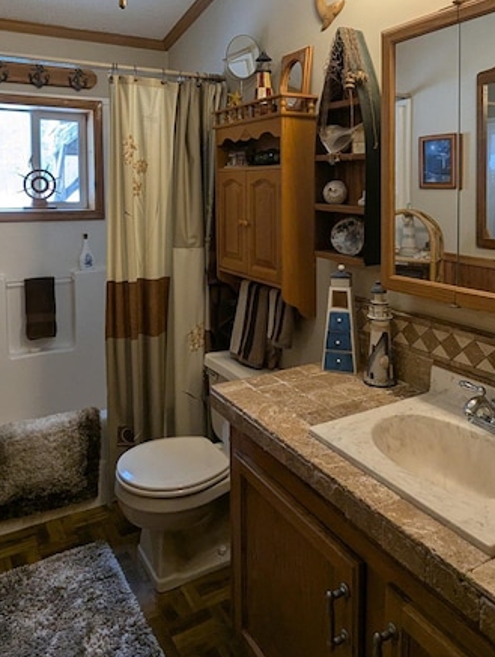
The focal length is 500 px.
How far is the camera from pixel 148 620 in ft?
6.45

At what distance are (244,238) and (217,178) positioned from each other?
0.35 meters

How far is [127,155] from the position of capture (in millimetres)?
2128

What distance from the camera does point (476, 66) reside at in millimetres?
1141

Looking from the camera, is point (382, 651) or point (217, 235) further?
point (217, 235)

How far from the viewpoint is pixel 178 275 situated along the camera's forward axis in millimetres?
2316

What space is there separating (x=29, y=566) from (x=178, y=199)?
5.17 ft

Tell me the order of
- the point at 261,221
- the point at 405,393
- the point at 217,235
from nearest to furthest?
the point at 405,393, the point at 261,221, the point at 217,235

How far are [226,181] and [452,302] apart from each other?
3.60 feet

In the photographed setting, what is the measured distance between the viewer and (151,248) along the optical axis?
2.30 metres

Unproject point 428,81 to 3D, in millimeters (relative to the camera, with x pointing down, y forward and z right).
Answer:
(-692, 1262, 503)

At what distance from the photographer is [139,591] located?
2.09m

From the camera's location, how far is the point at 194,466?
200cm

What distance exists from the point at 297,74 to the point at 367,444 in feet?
4.44

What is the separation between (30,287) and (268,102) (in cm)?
188

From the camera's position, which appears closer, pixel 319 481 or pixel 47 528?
pixel 319 481

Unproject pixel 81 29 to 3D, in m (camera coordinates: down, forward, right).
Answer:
(-1.72, 2.54, -0.95)

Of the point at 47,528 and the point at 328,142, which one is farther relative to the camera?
the point at 47,528

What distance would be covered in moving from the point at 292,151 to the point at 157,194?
81 centimetres

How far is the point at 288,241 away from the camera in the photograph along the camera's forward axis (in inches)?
69.4

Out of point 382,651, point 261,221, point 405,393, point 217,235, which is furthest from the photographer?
point 217,235

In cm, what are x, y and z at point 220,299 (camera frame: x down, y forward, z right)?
(-17, 241, -13)

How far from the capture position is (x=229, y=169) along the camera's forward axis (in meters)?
1.99
